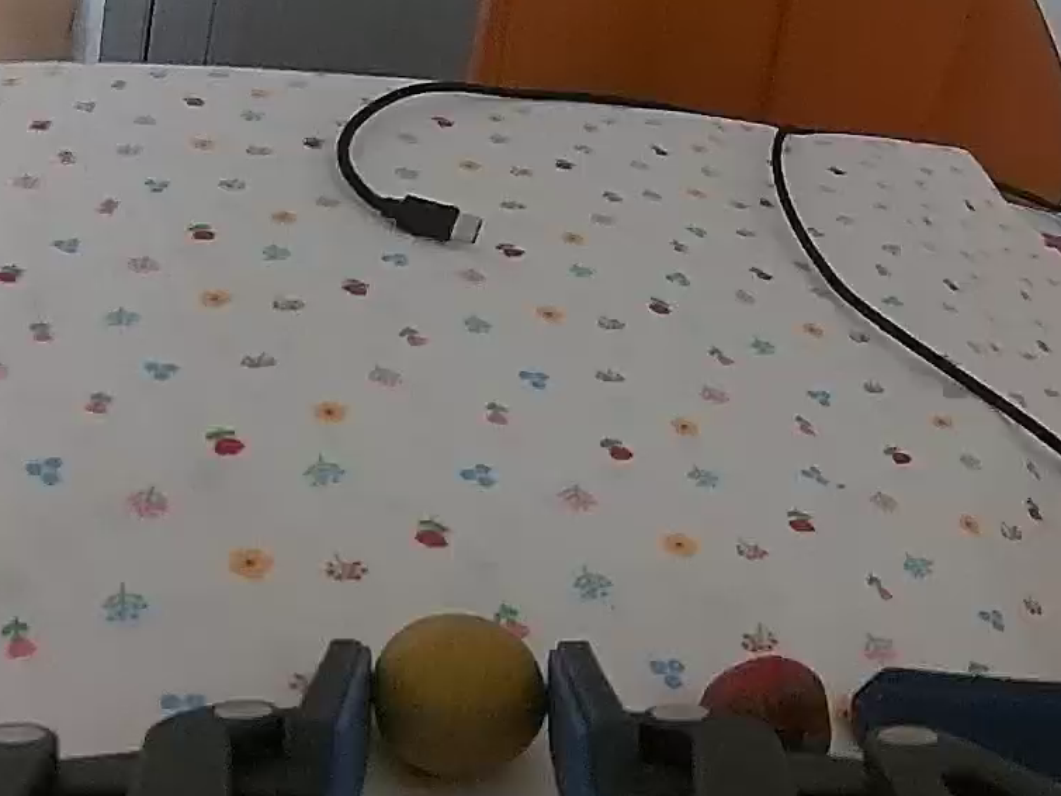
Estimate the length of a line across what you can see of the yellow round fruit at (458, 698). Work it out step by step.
True size ≈ 2.5 cm
Endpoints: (458, 613), (458, 779)
Size in pixels = 779 − 613 = 166 px
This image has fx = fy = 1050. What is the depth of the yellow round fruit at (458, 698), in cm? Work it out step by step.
Distance from the camera = focal length × true size / size in pixels = 1050 × 2.5 / 166 = 15.8 cm
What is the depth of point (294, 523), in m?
0.193
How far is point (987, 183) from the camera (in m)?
0.471
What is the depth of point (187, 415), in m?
0.210
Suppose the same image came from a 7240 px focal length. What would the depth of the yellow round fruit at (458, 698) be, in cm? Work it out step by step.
Distance from the camera = focal length × true size / size in pixels = 7240 × 2.5 / 166 = 109.0 cm
